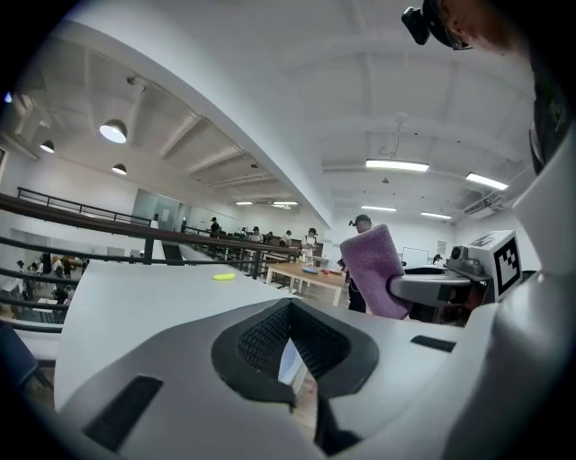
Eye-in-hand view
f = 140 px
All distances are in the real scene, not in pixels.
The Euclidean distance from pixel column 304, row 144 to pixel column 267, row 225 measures 4.36 meters.
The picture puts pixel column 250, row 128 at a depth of 1.32 meters.
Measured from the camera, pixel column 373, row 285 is 0.14 meters away.
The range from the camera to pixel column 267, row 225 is 6.49 meters.
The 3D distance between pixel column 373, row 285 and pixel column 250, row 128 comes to 1.82 meters.
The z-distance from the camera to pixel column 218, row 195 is 6.41 meters.
